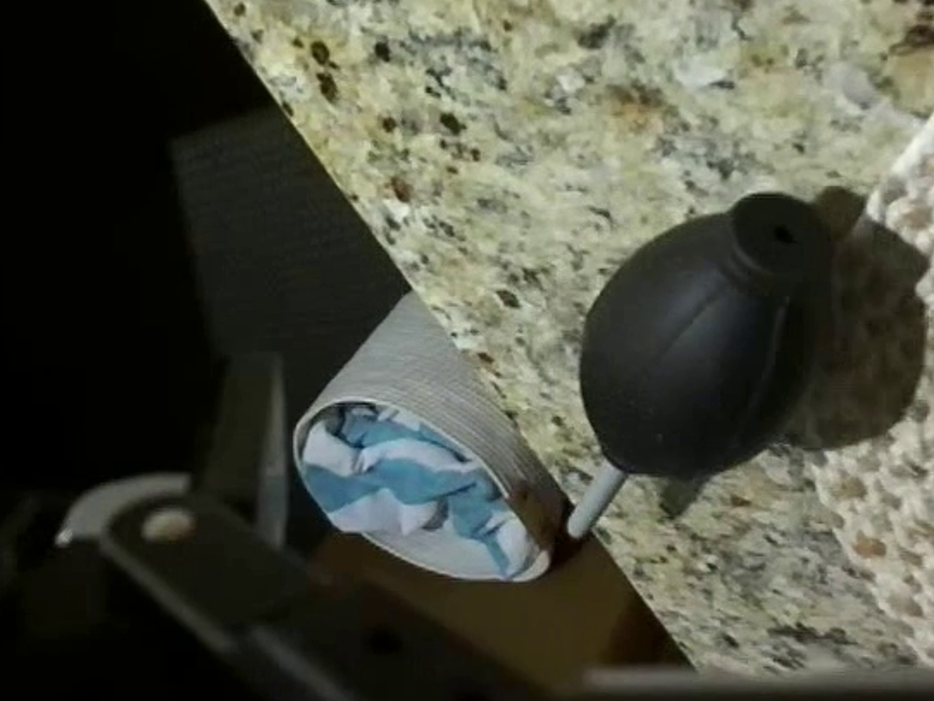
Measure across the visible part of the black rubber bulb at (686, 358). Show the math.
Real size ≈ 4.9 cm
Endpoints: (583, 334), (806, 387)
Size in pixels = √((806 - 583)² + (387 - 334)²) = 229 px
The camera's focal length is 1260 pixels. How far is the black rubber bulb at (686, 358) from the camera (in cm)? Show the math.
Depth = focal length · real size / size in pixels = 1260 · 4.9 / 229 = 27.0 cm
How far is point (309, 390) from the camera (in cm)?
249.8
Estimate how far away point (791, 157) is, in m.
0.280
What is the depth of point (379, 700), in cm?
8.5
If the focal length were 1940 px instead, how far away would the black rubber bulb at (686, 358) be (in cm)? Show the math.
Depth = focal length · real size / size in pixels = 1940 · 4.9 / 229 = 41.5 cm
